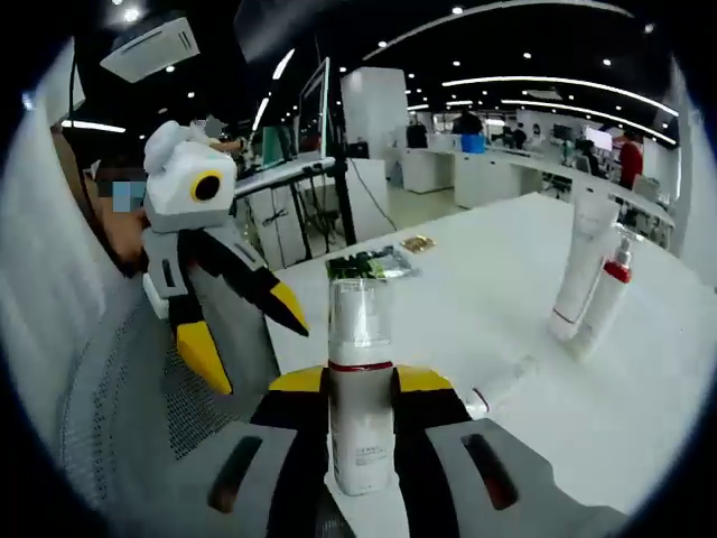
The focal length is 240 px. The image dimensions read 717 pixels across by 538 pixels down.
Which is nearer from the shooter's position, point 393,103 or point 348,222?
point 348,222

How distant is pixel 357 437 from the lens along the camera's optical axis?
91 mm

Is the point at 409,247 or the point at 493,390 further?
the point at 409,247

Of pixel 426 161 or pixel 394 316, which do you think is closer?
pixel 394 316

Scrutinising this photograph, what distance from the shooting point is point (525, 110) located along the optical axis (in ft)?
11.996

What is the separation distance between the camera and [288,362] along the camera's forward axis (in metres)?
0.267

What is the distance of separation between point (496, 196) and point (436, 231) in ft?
7.909

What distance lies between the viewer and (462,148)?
104.07 inches

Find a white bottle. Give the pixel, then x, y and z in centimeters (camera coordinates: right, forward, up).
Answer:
(359,420), at (-0.1, 9.2, -7.2)

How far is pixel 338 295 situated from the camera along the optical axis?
0.108 m

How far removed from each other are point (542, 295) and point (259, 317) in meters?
0.459

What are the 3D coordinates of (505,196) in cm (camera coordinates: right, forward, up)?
(166.4, 226.9, 77.2)

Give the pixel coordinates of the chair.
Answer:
(112, 387)

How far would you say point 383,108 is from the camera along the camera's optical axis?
12.443 feet

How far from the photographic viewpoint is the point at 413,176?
140.92 inches

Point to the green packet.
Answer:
(370,263)

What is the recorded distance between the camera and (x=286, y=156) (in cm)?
136.4

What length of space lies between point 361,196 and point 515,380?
197.6 centimetres

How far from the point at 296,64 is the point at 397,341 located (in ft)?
15.933

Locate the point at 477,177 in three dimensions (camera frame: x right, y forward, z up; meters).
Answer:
(1.421, 2.485, 1.047)
